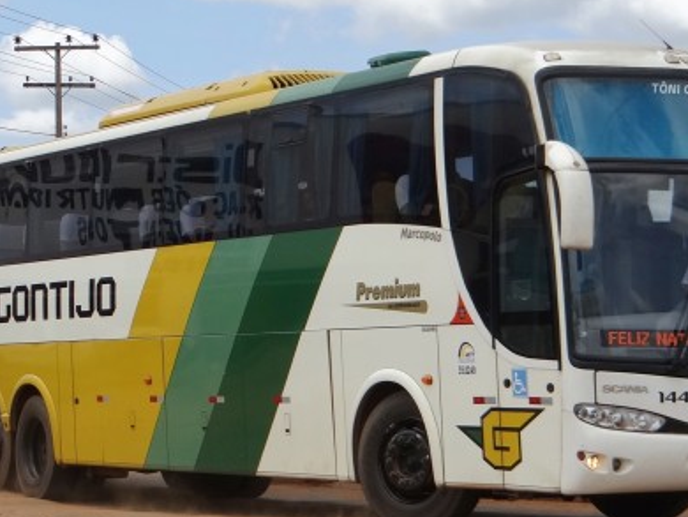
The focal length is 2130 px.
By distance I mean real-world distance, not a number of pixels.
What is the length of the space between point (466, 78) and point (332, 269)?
2.34 metres

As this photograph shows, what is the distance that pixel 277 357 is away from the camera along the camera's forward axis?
18554mm

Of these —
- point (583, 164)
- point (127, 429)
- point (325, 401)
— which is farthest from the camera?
point (127, 429)

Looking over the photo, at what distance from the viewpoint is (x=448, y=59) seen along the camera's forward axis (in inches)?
646

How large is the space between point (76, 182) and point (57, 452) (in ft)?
9.43

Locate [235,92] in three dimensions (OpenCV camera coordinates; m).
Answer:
(-1.01, -1.55, 19.91)

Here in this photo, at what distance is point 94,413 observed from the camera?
21.7 m

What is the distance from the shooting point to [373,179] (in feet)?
56.1

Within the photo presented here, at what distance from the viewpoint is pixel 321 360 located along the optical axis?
58.6ft

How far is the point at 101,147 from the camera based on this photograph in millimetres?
21798

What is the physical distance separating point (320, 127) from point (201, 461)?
11.9 feet

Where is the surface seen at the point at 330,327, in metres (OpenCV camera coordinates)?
(-0.11, 0.57, 17.69)

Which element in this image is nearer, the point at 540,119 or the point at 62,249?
the point at 540,119

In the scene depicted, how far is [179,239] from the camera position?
2008 cm

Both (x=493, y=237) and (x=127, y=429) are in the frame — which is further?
(x=127, y=429)

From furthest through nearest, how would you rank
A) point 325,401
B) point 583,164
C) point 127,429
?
point 127,429, point 325,401, point 583,164

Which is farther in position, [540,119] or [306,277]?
[306,277]

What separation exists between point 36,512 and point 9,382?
10.0ft

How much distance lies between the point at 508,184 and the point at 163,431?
6.14m

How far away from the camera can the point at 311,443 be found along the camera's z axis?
1800 centimetres

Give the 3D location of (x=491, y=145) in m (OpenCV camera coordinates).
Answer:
(1.09, -0.84, 15.76)

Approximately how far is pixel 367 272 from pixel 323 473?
183 centimetres

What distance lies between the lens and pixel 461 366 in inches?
628
